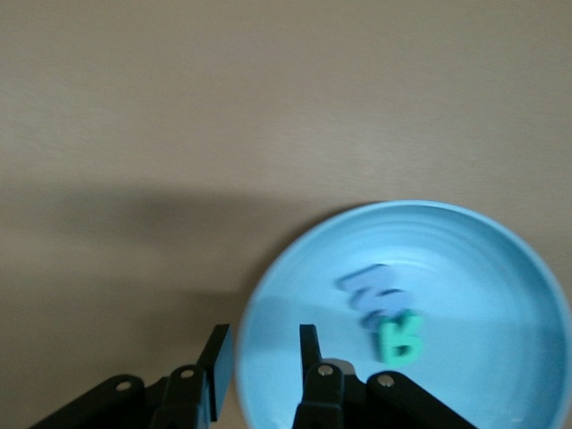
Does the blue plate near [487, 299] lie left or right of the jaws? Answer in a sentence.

The lateral correction needed for the blue plate is to the right.

